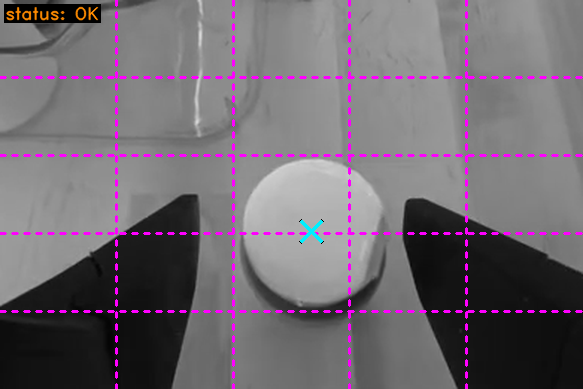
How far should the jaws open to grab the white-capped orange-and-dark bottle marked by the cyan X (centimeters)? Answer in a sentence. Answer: The white-capped orange-and-dark bottle marked by the cyan X measures 2.7cm across.
